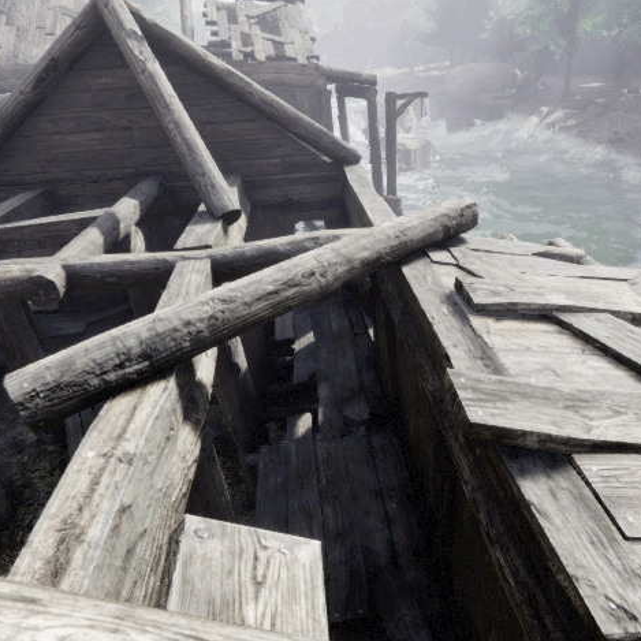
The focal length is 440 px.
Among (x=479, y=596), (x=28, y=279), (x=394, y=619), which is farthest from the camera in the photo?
(x=28, y=279)

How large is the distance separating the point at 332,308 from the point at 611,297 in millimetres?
6557

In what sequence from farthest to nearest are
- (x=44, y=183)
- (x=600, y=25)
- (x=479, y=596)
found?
(x=600, y=25) → (x=44, y=183) → (x=479, y=596)

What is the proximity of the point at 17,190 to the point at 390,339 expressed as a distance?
26.8 ft

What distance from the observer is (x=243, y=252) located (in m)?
5.19

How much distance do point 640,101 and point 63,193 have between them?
1544 inches

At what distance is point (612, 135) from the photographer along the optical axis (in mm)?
27920

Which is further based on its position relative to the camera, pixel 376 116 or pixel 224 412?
pixel 376 116

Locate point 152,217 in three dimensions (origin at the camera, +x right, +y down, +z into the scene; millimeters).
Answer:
(-3647, -2241, 9415)

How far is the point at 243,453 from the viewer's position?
714cm

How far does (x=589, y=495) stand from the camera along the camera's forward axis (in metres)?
2.22

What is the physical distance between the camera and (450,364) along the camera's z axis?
130 inches

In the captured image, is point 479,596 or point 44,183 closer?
point 479,596

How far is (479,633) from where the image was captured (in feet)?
12.4

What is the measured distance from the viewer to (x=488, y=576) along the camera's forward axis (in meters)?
3.31

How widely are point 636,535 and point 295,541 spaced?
1.62m

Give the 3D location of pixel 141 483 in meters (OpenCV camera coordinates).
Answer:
(-1.06, 0.96, 2.64)

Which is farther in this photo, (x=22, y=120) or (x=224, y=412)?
(x=22, y=120)

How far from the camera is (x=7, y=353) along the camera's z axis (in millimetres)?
7656

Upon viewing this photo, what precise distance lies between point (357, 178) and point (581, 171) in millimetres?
22926

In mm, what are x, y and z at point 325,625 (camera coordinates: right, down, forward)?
(15, 833, 1234)

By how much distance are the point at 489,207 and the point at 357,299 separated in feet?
52.1

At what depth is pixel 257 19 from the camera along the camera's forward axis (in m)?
17.1
